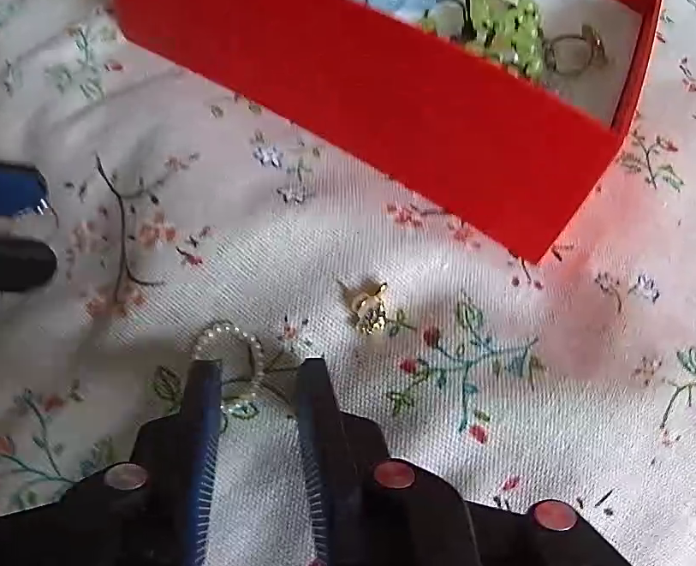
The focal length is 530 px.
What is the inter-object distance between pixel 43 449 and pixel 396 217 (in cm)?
11.4

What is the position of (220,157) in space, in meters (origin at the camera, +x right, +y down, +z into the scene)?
(-0.038, -0.038, 0.152)

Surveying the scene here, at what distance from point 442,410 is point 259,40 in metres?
0.113

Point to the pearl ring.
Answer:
[227, 342]

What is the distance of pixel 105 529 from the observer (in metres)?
0.063

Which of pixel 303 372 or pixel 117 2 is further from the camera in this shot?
pixel 117 2

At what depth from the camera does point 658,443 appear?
0.381 feet

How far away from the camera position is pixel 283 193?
14.7 centimetres

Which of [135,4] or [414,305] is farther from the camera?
[135,4]

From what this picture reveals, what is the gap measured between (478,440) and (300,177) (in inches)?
3.45

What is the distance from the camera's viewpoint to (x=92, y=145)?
0.152 meters

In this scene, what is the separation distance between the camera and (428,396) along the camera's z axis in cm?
12.4

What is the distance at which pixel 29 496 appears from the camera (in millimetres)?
106

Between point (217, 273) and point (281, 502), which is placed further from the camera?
point (217, 273)

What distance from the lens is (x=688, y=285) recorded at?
144 millimetres

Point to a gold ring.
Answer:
(584, 50)

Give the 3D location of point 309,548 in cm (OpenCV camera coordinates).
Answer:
(-0.7, 6.0, 10.8)

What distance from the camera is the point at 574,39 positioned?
0.467 feet

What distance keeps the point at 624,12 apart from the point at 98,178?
7.21 inches
